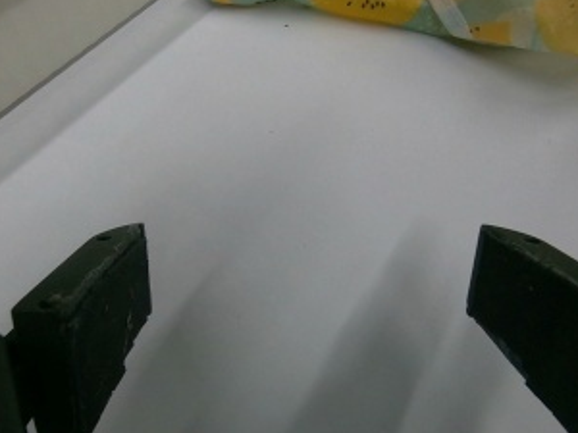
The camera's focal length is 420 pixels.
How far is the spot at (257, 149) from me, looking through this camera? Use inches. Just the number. 5.7
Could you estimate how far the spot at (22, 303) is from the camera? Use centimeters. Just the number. 6.2
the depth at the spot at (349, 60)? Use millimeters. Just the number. 165
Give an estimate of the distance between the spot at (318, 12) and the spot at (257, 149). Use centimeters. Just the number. 7.3
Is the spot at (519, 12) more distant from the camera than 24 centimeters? No.
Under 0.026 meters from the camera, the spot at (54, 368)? No.
